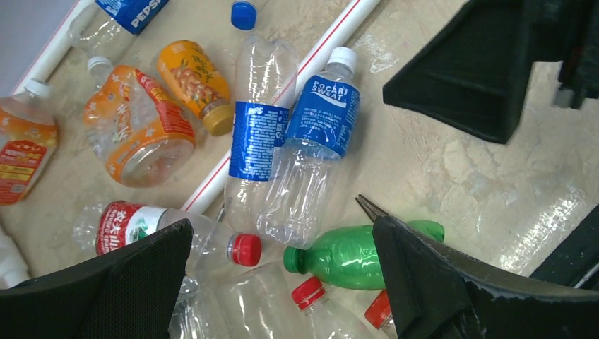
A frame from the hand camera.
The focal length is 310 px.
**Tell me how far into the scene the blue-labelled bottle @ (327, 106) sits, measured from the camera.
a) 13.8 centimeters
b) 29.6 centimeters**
b)

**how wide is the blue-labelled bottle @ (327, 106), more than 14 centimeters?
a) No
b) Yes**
a)

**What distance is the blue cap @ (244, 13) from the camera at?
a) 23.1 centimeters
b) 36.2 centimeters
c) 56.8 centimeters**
b)

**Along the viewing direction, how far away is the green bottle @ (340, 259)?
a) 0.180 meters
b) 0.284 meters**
b)

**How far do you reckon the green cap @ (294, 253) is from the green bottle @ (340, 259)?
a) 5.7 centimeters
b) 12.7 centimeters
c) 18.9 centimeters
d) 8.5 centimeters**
a)

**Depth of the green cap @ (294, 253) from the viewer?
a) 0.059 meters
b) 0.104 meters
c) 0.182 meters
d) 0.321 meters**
d)

